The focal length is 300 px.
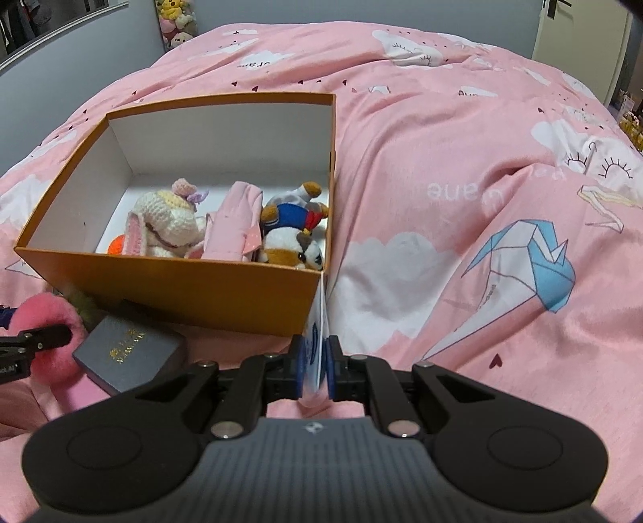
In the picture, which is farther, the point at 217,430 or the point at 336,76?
the point at 336,76

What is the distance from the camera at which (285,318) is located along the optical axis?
0.220 m

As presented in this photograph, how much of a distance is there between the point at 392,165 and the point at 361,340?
0.174 meters

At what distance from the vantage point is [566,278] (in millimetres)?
150

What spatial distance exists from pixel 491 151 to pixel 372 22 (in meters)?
1.825

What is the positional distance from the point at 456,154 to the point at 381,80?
0.355m

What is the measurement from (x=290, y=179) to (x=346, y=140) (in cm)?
8.7

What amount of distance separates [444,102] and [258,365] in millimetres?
406

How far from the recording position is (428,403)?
7.1cm

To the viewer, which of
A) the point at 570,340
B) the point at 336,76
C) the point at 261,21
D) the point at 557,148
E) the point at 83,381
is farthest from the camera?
the point at 261,21

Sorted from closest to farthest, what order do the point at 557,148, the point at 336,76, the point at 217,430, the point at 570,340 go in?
the point at 217,430, the point at 570,340, the point at 557,148, the point at 336,76

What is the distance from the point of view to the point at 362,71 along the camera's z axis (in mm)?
519

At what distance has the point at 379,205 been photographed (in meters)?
0.281

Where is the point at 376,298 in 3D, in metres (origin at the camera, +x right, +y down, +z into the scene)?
(0.054, 0.026, 0.266)

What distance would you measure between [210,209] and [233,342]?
164 millimetres

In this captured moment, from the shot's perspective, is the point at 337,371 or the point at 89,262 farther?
the point at 89,262

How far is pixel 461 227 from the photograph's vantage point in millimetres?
237

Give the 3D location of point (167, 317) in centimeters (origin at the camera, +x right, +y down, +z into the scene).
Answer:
(-13.4, 4.3, 24.6)

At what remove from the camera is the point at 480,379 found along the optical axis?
0.165m

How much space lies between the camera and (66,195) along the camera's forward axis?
23.8 centimetres

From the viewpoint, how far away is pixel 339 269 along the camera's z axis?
0.954ft

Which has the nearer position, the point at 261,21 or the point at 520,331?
the point at 520,331

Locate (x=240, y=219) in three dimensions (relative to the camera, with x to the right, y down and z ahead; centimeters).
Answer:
(-5.8, -3.9, 22.3)
